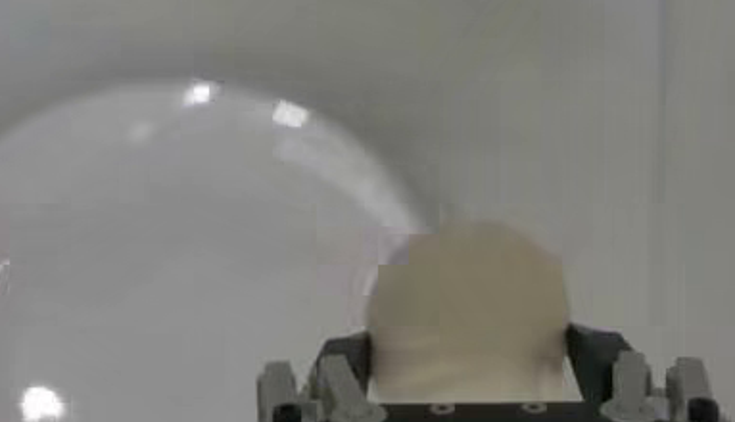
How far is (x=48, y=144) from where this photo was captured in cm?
37.1

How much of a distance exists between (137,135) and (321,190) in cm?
11.0

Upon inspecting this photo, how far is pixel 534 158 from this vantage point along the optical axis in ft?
1.503

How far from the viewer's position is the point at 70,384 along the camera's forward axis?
379mm

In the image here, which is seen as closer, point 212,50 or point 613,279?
point 212,50

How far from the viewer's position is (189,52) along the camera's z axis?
39.5 cm

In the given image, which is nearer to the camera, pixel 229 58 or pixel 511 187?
pixel 229 58

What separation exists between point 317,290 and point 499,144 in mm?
165

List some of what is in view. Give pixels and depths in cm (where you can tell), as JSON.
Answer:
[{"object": "baozi", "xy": [463, 307]}, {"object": "plate", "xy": [116, 315], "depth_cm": 38.4}]

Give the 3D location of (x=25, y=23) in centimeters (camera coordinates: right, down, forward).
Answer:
(-18.8, -10.4, 37.3)

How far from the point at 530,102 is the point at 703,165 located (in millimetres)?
142

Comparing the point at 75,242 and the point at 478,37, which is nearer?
the point at 75,242

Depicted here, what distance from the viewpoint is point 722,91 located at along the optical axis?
0.437m

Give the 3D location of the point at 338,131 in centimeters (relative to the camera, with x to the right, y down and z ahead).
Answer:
(-1.6, -5.0, 40.0)

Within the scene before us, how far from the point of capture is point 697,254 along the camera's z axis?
455mm

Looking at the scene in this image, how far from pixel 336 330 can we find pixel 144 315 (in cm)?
11.4

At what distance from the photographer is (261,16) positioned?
405mm

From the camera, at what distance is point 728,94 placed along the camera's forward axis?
0.433 metres
